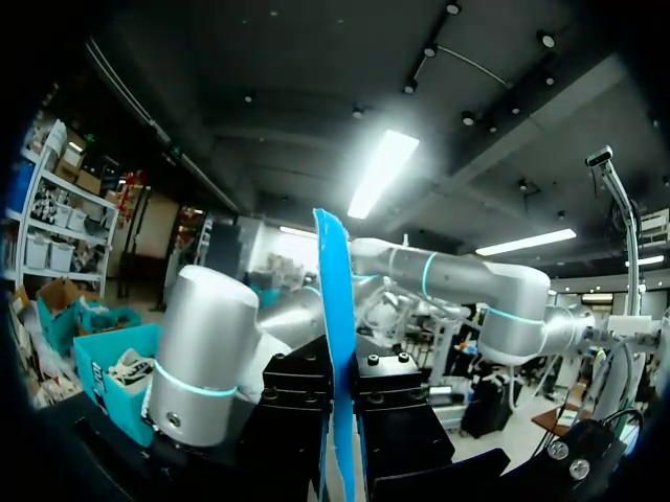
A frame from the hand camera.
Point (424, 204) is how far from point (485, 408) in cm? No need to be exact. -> The actual distance between point (485, 408) and point (424, 204) is close to 264 cm.
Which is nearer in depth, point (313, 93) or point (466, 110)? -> In the depth comparison of point (313, 93) and point (466, 110), the closer one is point (466, 110).
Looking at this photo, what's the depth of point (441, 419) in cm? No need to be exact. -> The distance from the camera to point (441, 419) is 142 cm.
